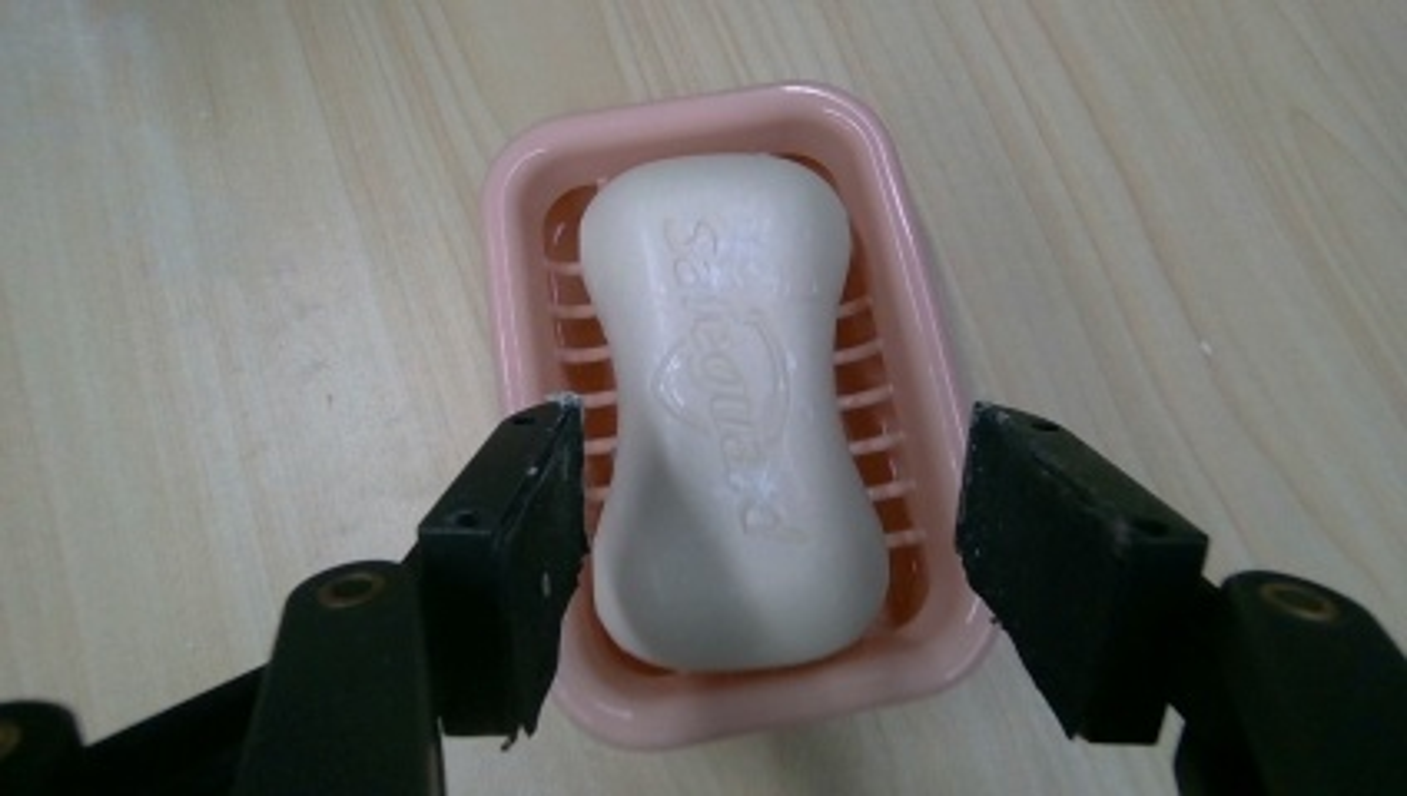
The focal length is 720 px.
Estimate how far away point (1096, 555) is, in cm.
6.8
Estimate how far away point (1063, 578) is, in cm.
7.4
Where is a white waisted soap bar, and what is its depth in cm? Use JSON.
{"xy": [741, 558], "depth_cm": 11.3}
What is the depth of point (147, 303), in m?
0.172
